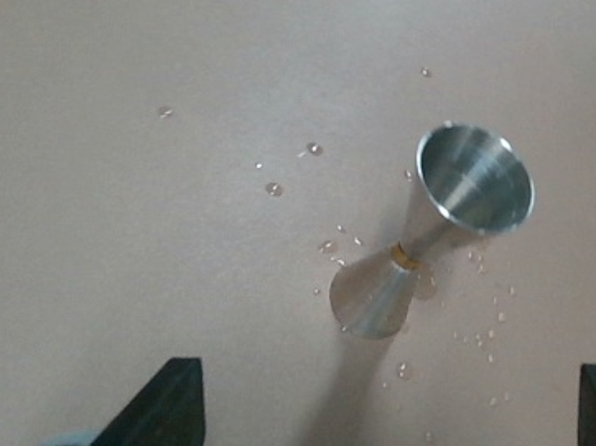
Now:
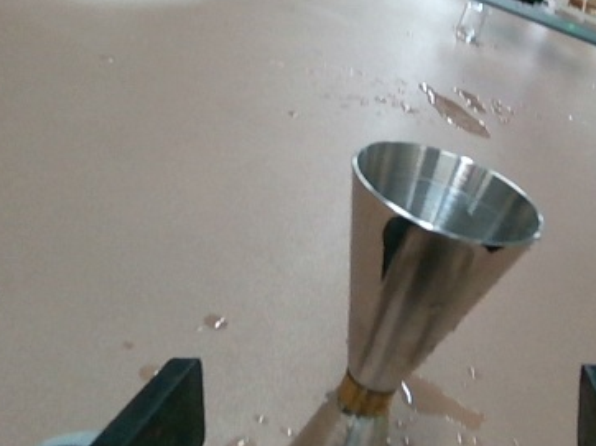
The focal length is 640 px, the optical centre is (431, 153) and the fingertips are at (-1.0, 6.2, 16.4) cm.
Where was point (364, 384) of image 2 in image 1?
[407, 254]
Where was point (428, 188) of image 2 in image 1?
[460, 183]
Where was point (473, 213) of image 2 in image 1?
[484, 202]
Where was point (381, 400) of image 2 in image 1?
[416, 264]
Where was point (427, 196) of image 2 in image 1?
[457, 190]
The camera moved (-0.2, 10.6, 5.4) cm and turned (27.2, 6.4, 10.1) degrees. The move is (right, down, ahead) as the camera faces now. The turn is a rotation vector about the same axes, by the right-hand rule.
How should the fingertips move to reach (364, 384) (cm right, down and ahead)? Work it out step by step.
Same point in image 1: (407, 254)
Lens distortion: small
Corrected for the turn = (407, 254) rotated by (-27.2, -6.4, -10.1) degrees = (374, 634)
Parallax in y = 634 − 384 = 250 px
Pixels from centre = 634 − 153 = 481 px
Depth = (focal length × move down − pixels from centre × move ahead) / parallax = (640 × 10.6 − 481 × 5.4) / 250 = (6784 − 2597.4) / 250 = 4186.6 / 250 = 16.7 cm
Right of the camera = (x − centre x) × depth / focal length = (364 − 431) × 16.7 / 640 = -1.7 cm
Down from the camera = (y − centre y) × depth / focal length = (384 − 153) × 16.7 / 640 = 6.0 cm
From the fingertips = (right, down, depth) − fingertips = (-1.7, 6.0, 16.7) − (-1.0, 6.2, 16.4) = (-0.7, -0.2, 0.3) cm
Is that point where the fingertips would close? yes
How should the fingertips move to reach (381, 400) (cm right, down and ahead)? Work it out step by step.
Same point in image 1: (416, 264)
Lens distortion: small
Corrected for the turn = (416, 264) rotated by (-27.2, -6.4, -10.1) degrees = (387, 646)
Parallax in y = 646 − 400 = 246 px
Pixels from centre = 646 − 153 = 493 px
Depth = (focal length × move down − pixels from centre × move ahead) / parallax = (640 × 10.6 − 493 × 5.4) / 246 = (6784 − 2662.2) / 246 = 4121.8 / 246 = 16.8 cm
Right of the camera = (x − centre x) × depth / focal length = (381 − 431) × 16.8 / 640 = -1.3 cm
Down from the camera = (y − centre y) × depth / focal length = (400 − 153) × 16.8 / 640 = 6.5 cm
From the fingertips = (right, down, depth) − fingertips = (-1.3, 6.5, 16.8) − (-1.0, 6.2, 16.4) = (-0.3, 0.3, 0.4) cm
Is that point where the fingertips would close? yes
